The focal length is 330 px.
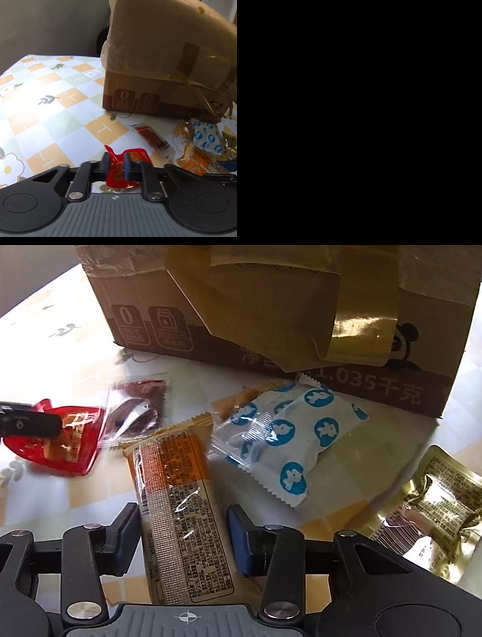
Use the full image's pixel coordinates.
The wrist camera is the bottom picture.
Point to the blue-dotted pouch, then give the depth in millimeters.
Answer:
(290, 434), 185 millimeters

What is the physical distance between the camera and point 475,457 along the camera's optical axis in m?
0.19

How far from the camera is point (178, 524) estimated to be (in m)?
0.13

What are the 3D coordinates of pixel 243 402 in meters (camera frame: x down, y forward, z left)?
(-0.025, 0.221, -0.002)

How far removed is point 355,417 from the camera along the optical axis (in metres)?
0.19

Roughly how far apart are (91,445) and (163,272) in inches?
5.47

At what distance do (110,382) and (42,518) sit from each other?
0.14 m

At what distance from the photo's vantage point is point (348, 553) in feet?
0.27

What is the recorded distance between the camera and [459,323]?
0.16 metres

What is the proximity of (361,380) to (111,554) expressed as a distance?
0.642 feet

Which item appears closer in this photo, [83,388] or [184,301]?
[184,301]

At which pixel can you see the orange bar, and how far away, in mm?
(182, 515), 132 mm

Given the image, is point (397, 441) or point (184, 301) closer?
point (397, 441)

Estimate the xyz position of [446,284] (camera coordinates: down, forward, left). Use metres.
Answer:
(-0.083, 0.145, -0.116)

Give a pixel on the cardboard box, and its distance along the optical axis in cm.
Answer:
(267,254), 17.9 cm

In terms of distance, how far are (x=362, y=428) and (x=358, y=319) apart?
8.9 centimetres

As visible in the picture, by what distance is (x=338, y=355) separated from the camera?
15.2 centimetres

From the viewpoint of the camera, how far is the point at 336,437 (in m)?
0.18

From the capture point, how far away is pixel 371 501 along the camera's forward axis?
0.599ft

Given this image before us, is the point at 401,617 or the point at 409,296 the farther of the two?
the point at 409,296
